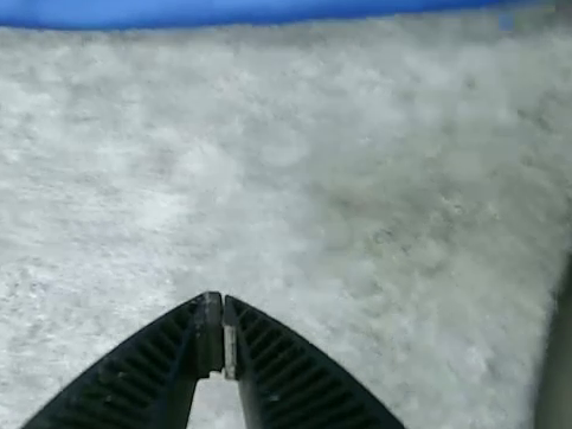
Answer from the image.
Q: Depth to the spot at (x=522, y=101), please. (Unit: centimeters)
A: About 16 centimeters.
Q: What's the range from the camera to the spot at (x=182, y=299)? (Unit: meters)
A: About 0.17 meters.
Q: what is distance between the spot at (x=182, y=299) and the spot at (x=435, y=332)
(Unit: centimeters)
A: About 8 centimeters.
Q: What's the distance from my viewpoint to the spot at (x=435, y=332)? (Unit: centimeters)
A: About 18 centimeters.
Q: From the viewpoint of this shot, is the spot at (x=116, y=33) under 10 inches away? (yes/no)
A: Yes.
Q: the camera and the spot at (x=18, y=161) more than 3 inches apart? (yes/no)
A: Yes.
